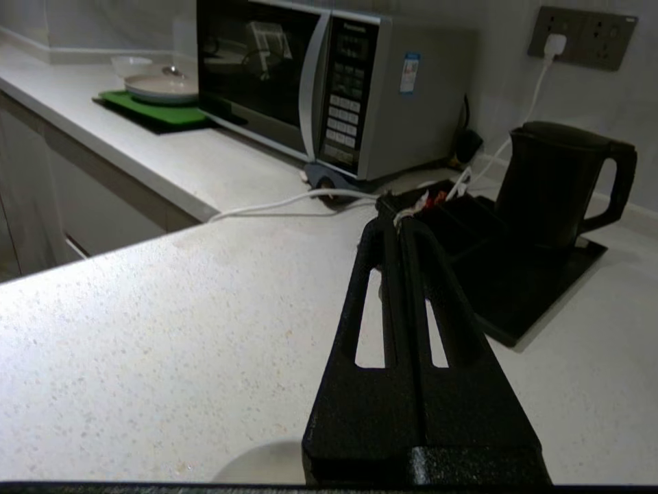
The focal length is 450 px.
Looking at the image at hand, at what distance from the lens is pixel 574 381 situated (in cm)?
45.2

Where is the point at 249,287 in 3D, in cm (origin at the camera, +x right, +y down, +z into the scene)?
(-9.1, 4.7, 53.3)

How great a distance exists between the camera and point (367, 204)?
0.778 meters

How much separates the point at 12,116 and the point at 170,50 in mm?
564

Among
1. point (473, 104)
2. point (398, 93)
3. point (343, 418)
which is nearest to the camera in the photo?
point (343, 418)

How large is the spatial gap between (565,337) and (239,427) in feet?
1.269

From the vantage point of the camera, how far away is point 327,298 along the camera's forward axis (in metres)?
0.530

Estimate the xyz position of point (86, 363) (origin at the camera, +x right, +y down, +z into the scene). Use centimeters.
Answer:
(-21.2, 10.3, 40.6)

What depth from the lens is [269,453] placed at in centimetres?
24.0

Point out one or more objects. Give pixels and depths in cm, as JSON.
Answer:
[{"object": "kettle", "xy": [554, 184], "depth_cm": 60.9}]

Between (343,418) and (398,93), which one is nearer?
(343,418)

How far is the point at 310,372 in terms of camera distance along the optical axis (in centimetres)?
42.4

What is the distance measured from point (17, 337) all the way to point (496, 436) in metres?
0.476

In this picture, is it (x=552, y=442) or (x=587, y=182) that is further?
(x=587, y=182)

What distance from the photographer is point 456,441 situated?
0.215 ft

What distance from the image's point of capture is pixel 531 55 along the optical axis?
2.784 ft

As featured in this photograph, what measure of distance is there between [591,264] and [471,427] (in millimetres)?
691

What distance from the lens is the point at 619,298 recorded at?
60.3 centimetres
